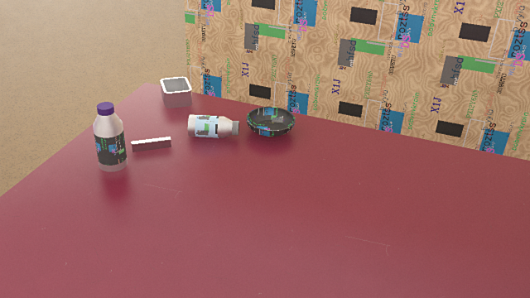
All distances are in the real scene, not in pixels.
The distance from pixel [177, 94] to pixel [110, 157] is 277mm.
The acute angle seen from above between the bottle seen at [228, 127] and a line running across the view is 3°.
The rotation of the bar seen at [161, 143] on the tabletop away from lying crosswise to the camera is 17°.
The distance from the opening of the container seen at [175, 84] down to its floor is 34mm.
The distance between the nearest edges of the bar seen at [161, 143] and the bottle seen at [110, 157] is 25mm.
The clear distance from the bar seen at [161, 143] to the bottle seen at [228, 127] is 39mm.
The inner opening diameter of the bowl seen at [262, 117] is 99mm.
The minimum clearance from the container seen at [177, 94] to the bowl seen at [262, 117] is 157mm.
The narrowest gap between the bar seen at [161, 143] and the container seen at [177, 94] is 156mm.
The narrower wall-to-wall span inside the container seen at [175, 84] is 54mm.
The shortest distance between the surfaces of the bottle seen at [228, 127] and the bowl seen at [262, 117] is 17mm.
